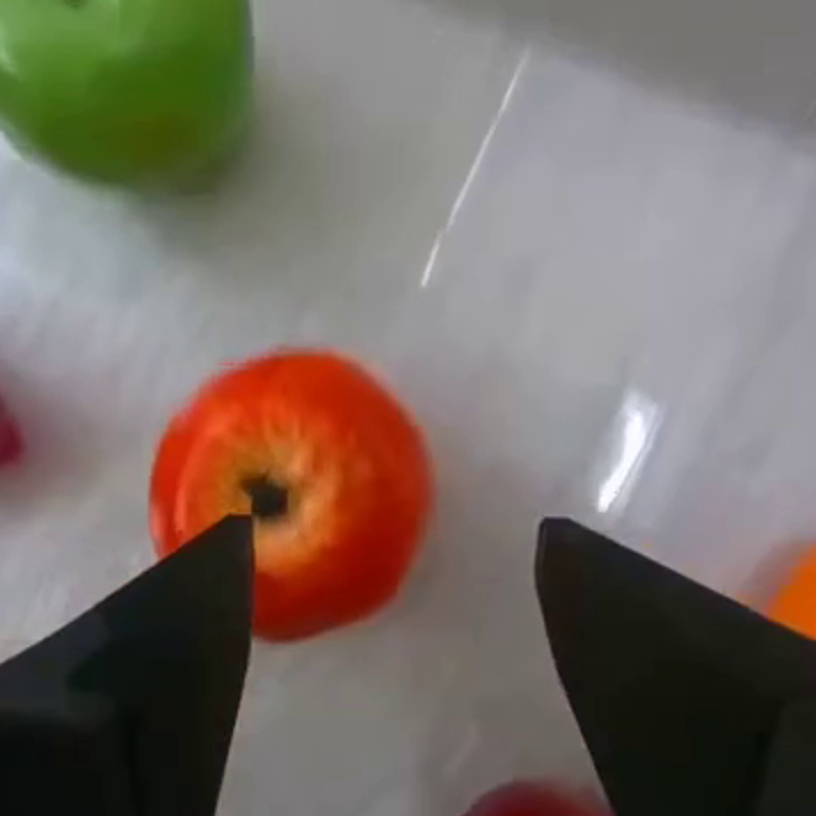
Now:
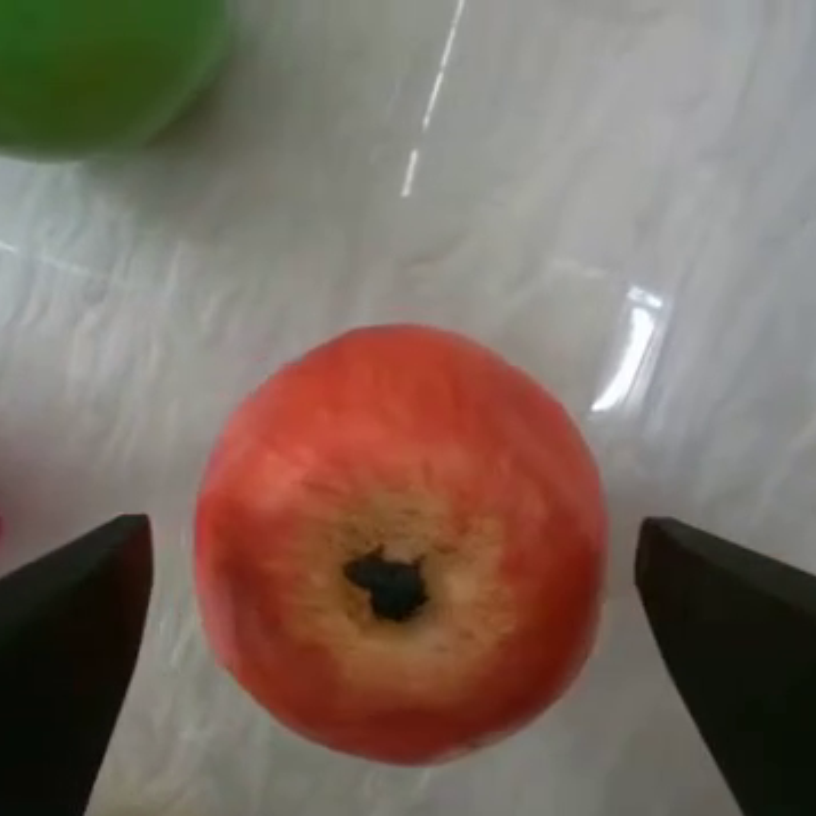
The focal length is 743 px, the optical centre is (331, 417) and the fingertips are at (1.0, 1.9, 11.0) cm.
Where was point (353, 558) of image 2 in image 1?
[247, 477]
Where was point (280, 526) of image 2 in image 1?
[209, 449]
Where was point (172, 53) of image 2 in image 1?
[201, 121]
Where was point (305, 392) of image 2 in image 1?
[243, 376]
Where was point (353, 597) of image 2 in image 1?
[241, 500]
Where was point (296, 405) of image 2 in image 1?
[236, 383]
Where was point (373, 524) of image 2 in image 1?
[265, 459]
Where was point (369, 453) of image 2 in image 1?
[273, 417]
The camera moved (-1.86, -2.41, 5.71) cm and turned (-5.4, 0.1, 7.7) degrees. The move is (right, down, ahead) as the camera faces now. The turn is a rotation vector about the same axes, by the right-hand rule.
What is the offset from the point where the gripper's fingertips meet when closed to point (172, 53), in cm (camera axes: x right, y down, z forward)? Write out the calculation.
Match in image 1: (201, 121)
Lens distortion: small, but the parallax is too slight for a reliable depth
Depth ≈ 13.0 cm
Right of the camera = (x - centre x) × depth / focal length = (172 - 331) × 13.0 / 743 = -2.8 cm
Down from the camera = (y - centre y) × depth / focal length = (53 - 417) × 13.0 / 743 = -6.4 cm
From the fingertips = (right, down, depth) - fingertips = (-2.8, -6.4, 13.0) - (1.0, 1.9, 11.0) = (-3.8, -8.3, 2.0) cm
Would closing now pinch that exact spot? no
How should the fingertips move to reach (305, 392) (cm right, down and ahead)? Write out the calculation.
Match in image 1: (243, 376)
Lens distortion: small
Without the rotation = (243, 376) rotated by (5.4, -0.1, -7.7) degrees = (231, 318)
Disparity in x = 231 - 305 = -74 px
Pixels from centre = 231 - 331 = -100 px
Depth = (focal length × move right - pixels from centre × move ahead) / disparity = (743 × (-1.86) - (-100) × 5.71) / (-74) = (-1381.98 - (-571)) / (-74) = -810.98 / (-74) = 11.0 cm
Right of the camera = (x - centre x) × depth / focal length = (305 - 331) × 11.0 / 743 = -0.4 cm
Down from the camera = (y - centre y) × depth / focal length = (392 - 417) × 11.0 / 743 = -0.4 cm
From the fingertips = (right, down, depth) - fingertips = (-0.4, -0.4, 11.0) - (1.0, 1.9, 11.0) = (-1.4, -2.3, 0.0) cm
Would closing now pinch that exact spot? no
